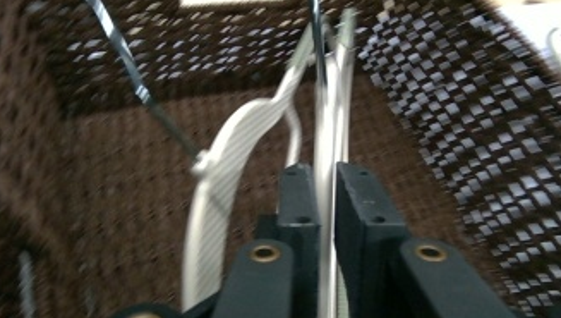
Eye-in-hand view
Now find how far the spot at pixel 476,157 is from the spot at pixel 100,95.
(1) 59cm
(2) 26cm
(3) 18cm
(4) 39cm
2
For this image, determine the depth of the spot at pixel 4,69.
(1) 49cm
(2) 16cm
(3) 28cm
2
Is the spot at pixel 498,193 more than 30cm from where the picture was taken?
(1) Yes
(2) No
2
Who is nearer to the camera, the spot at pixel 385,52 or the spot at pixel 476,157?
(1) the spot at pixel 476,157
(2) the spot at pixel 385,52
1
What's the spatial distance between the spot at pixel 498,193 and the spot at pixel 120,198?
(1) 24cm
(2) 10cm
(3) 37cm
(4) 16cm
1
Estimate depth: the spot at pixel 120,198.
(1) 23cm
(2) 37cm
1
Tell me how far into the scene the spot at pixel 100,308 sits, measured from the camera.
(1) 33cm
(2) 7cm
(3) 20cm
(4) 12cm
3
